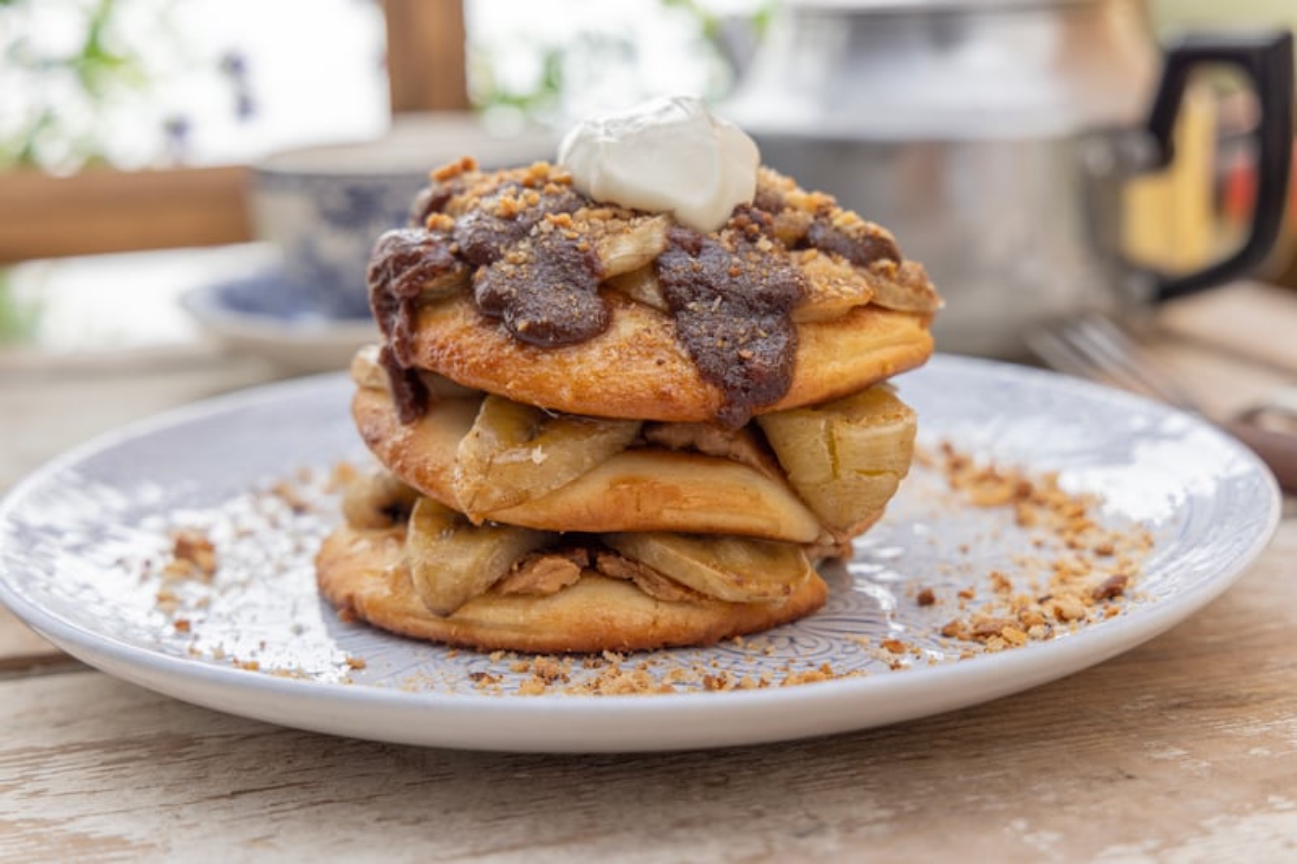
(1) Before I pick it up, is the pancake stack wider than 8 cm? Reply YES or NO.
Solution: YES
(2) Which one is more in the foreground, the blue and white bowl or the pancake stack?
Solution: pancake stack
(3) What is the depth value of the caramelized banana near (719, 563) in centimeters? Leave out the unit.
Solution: 46.0
